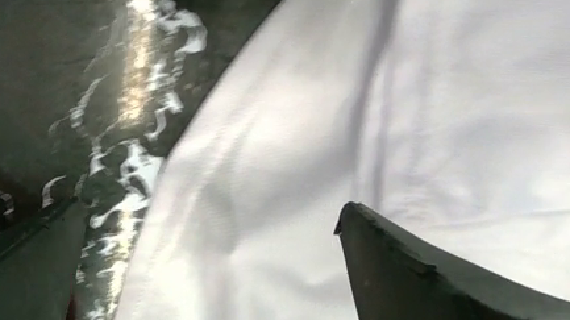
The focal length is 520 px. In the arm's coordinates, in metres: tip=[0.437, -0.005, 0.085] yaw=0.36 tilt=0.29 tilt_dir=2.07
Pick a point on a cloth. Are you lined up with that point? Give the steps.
Cloth: pixel (444, 79)
Where the gripper would land: (222, 94)
Gap right in the picture ≈ 0.079 m
Gap up in the picture ≈ 0.018 m
Picture right, in the arm's axes = (cos(yaw), sin(yaw)) = (cos(0.36), sin(0.36)) = (0.936, 0.352)
Picture up, in the arm's axes = (-sin(yaw), cos(yaw)) = (-0.352, 0.936)
Move = gap right * picture right + gap up * picture up = 0.079 * (0.936, 0.352) + 0.018 * (-0.352, 0.936) = (0.068, 0.045) m
New position = tip + move = (0.437, -0.005) + (0.068, 0.045) = (0.505, 0.040) m
Distance to move = sqrt(0.068^2 + 0.045^2) = 0.082 m
Lined up (within 0.02 m)? 0.082 >= 0.02, so no
